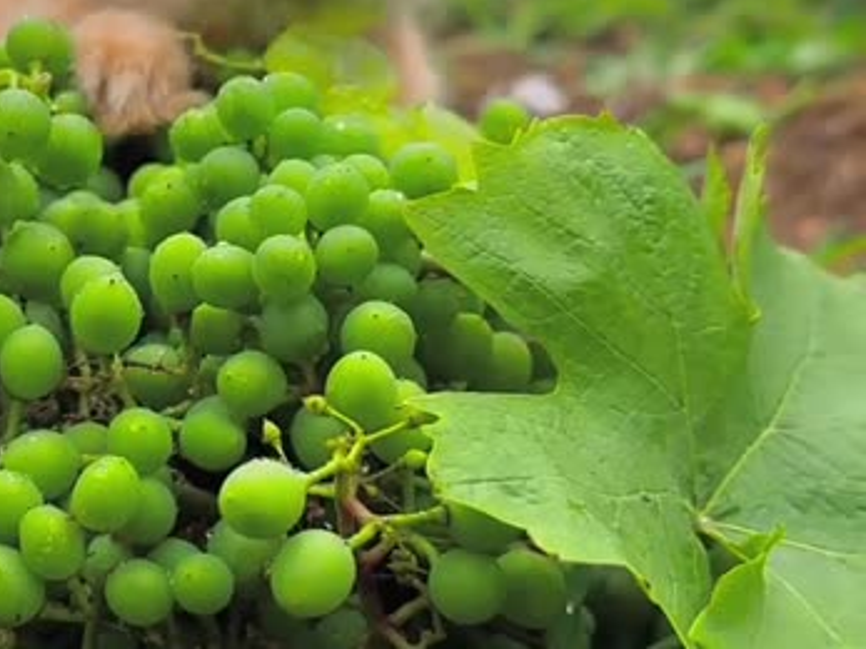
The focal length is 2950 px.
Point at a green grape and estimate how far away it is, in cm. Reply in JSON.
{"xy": [263, 497], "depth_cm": 41.7}
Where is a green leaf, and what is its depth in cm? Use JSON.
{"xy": [605, 338], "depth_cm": 44.8}
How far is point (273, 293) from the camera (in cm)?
44.1
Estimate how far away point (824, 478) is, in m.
0.465
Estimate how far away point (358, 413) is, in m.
0.431
